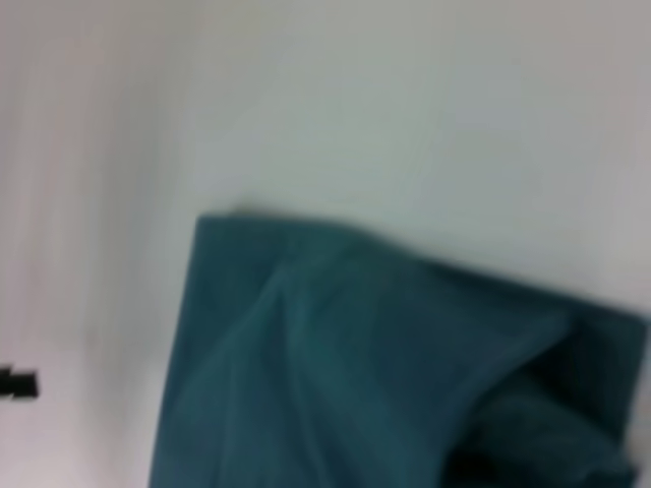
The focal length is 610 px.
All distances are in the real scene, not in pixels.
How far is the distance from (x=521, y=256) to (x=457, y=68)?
0.099m

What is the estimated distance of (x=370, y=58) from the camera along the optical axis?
0.341m

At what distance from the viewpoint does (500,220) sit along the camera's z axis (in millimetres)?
276

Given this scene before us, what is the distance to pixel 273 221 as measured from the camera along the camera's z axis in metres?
0.367

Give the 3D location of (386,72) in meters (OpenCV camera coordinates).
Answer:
(0.029, -0.094, 0.332)

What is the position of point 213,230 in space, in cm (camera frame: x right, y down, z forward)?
(-7.7, -1.1, 40.1)

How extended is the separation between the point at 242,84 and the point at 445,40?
16.3 cm

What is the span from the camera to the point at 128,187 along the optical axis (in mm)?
506

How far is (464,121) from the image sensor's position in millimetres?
294

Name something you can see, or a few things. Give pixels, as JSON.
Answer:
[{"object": "shirt", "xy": [356, 356]}]

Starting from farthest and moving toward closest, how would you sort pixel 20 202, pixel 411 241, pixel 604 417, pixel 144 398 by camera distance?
pixel 20 202
pixel 144 398
pixel 411 241
pixel 604 417

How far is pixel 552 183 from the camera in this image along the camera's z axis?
0.860 ft

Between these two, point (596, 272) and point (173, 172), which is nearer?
point (596, 272)

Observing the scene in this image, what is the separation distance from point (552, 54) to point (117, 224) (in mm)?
367

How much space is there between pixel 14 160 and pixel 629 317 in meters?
0.648

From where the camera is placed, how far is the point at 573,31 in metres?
0.263

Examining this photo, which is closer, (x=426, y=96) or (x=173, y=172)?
(x=426, y=96)

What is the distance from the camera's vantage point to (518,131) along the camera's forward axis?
27.5cm
